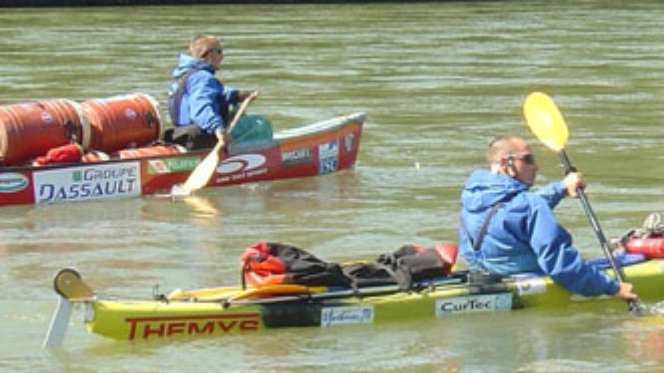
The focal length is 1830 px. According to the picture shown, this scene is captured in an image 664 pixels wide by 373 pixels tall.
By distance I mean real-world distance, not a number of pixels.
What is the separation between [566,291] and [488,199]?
739mm

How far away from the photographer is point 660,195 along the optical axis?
1427 cm

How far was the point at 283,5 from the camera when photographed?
2015 inches

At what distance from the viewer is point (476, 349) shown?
30.3 ft

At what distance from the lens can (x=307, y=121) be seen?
64.6 ft

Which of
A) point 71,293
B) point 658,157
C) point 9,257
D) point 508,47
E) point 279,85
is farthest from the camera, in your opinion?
point 508,47

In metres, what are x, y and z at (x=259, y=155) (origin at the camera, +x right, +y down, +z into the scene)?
(-0.60, -0.26, 15.16)

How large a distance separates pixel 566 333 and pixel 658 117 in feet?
35.4

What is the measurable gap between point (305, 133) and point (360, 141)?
1543 millimetres

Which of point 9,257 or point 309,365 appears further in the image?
point 9,257

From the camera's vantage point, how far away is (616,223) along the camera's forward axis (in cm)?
1295

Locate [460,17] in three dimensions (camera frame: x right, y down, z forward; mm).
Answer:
(3057, -4036, 43531)

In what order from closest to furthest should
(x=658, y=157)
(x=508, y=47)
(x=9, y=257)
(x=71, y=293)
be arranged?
(x=71, y=293) < (x=9, y=257) < (x=658, y=157) < (x=508, y=47)

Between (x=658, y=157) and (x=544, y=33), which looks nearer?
(x=658, y=157)

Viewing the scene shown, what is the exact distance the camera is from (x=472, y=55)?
97.9 ft

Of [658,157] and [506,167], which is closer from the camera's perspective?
[506,167]

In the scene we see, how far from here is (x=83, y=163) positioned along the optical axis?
13.9m

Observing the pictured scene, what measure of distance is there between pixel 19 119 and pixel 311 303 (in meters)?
5.17

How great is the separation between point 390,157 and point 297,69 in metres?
9.76

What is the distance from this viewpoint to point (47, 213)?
535 inches

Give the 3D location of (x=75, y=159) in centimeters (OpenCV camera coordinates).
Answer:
(-196, -21, 1400)

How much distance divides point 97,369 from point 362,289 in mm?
1562

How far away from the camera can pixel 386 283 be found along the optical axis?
968 cm
